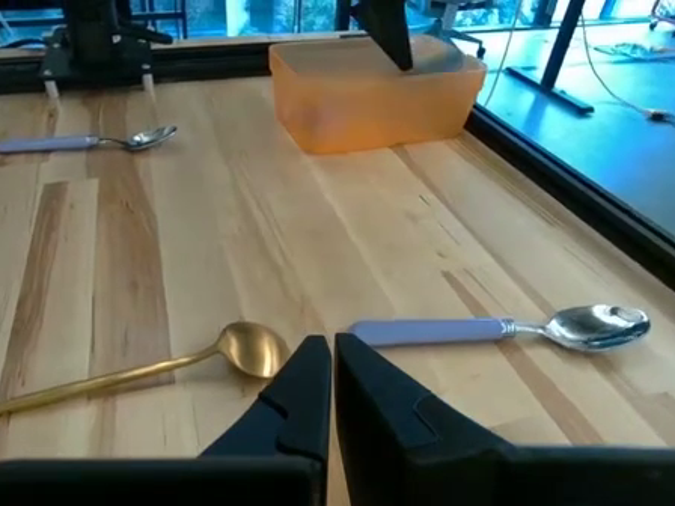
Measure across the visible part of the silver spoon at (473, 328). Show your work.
Actual span ≈ 16.4 cm
Edges: (350, 328), (648, 328)
Span in the image = 648 − 350 = 298 px
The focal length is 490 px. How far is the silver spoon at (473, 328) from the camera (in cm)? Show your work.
Depth = focal length × actual span ÷ span in the image = 490 × 16.4 ÷ 298 = 27.0 cm
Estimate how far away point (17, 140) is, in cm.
45.7
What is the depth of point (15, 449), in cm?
22.4
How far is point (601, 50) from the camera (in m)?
3.44
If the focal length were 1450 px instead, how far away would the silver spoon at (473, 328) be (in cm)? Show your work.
Depth = focal length × actual span ÷ span in the image = 1450 × 16.4 ÷ 298 = 79.8 cm
